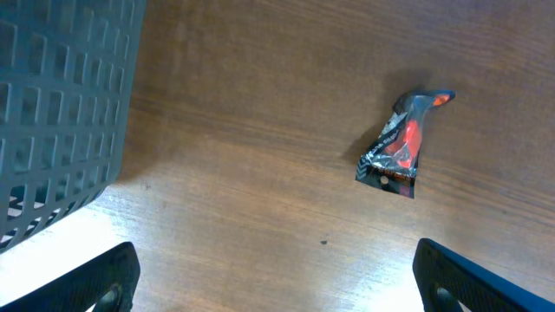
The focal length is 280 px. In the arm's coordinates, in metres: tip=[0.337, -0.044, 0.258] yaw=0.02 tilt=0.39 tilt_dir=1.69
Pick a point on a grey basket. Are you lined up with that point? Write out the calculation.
Grey basket: pixel (70, 38)
Going straight down, the gripper lands at: (286, 169)
Offset right in the picture ≈ -0.174 m
Offset up in the picture ≈ 0.118 m
Picture right, in the arm's axes = (cos(yaw), sin(yaw)) = (cos(0.02), sin(0.02)) = (1.000, 0.020)
Picture up, in the arm's axes = (-sin(yaw), cos(yaw)) = (-0.020, 1.000)
Move = offset right × picture right + offset up × picture up = -0.174 × (1.000, 0.020) + 0.118 × (-0.020, 1.000) = (-0.176, 0.115) m
Goal = tip + move = (0.337, -0.044) + (-0.176, 0.115) = (0.161, 0.071) m
Distance to move = √((-0.176)² + 0.115²) = 0.210 m
Lined up (within 0.02 m)? 0.210 ≥ 0.02, so no
